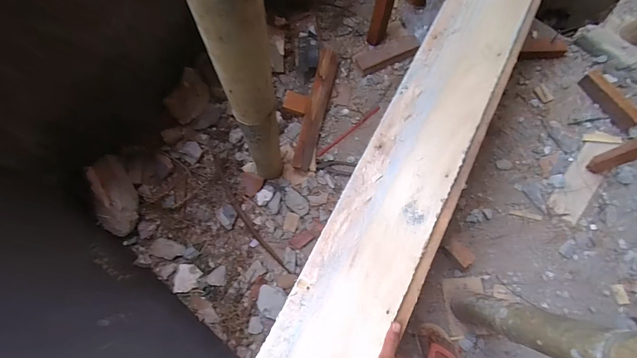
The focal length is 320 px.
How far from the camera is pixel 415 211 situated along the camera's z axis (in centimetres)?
50.4

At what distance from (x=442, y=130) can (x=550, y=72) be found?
73.2cm

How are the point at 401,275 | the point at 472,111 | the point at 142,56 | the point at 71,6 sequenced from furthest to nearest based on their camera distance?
the point at 142,56
the point at 71,6
the point at 472,111
the point at 401,275

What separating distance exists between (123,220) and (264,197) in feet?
1.258

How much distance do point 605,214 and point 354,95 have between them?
80.0 centimetres

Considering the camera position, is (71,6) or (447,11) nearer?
(447,11)

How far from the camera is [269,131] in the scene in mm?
655

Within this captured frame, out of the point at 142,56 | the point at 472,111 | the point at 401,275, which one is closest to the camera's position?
the point at 401,275

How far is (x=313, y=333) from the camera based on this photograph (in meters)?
0.446

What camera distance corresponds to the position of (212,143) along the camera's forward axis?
1.001m

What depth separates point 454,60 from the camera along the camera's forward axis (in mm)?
567

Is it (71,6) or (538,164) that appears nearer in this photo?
(71,6)

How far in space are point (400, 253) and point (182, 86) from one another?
0.812 metres

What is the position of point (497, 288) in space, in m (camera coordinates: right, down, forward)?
(0.497, 0.305, 0.899)

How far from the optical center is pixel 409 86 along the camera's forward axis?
1.799 feet

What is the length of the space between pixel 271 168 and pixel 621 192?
99.7cm

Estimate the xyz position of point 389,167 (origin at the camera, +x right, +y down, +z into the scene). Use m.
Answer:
(0.113, -0.018, 0.516)

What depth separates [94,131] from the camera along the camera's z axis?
0.898 metres

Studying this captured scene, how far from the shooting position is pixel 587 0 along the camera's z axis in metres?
1.541

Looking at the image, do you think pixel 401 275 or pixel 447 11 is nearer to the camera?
pixel 401 275

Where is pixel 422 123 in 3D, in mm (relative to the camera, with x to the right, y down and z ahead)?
(172, -91, 536)

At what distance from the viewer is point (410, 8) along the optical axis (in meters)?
1.057

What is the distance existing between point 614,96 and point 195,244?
1261mm
